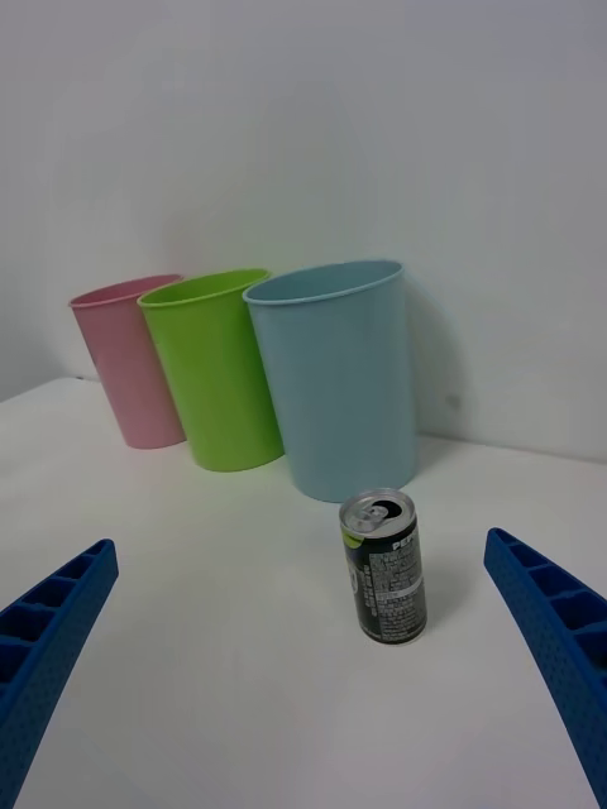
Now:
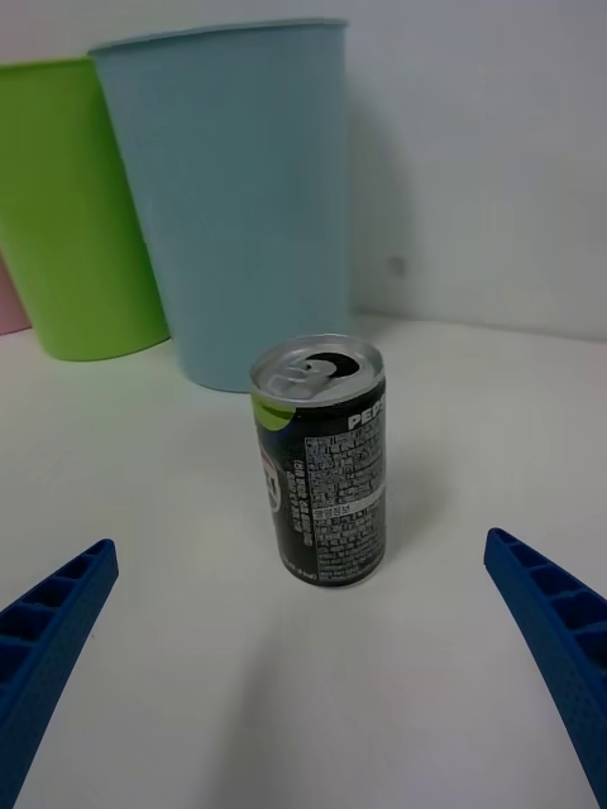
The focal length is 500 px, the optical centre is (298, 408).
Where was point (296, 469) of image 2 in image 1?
[365, 570]
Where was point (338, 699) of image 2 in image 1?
[389, 709]
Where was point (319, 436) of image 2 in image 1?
[377, 553]
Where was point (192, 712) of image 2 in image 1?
[306, 709]
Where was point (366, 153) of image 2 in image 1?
[425, 326]
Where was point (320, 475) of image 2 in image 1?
[379, 574]
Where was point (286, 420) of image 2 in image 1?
[359, 543]
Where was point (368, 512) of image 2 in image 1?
[410, 597]
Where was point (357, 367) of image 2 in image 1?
[400, 511]
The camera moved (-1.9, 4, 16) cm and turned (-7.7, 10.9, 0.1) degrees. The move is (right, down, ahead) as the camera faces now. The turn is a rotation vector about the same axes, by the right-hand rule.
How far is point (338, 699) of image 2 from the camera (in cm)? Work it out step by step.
Same point in image 1: (389, 709)
Lens distortion: small
Without the rotation = (389, 709) rotated by (7.7, -10.9, -0.1) degrees = (290, 620)
Disparity in y = 620 - 699 = -79 px
Pixels from centre = 620 - 408 = 212 px
Depth = (focal length * move down - pixels from centre * move ahead) / disparity = (500 * 4 - 212 * 16) / (-79) = (2000 - 3392) / (-79) = -1392 / (-79) = 17.6 cm
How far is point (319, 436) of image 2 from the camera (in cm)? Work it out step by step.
Same point in image 1: (377, 553)
Lens distortion: small
Without the rotation = (377, 553) rotated by (7.7, -10.9, -0.1) degrees = (280, 481)
Disparity in y = 481 - 436 = 45 px
Pixels from centre = 481 - 408 = 73 px
Depth = (focal length * move down - pixels from centre * move ahead) / disparity = (500 * 4 - 73 * 16) / 45 = (2000 - 1168) / 45 = 832 / 45 = 18.5 cm
